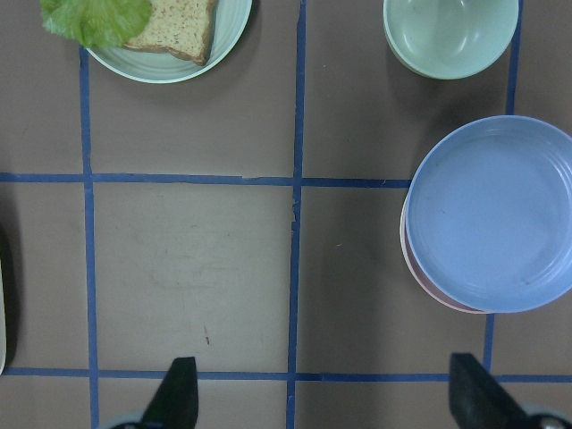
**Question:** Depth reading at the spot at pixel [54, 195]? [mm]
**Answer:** Somewhere near 485 mm.

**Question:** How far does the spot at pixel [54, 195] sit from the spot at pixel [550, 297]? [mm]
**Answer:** Just about 578 mm.

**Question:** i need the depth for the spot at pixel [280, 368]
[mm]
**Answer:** Approximately 513 mm.

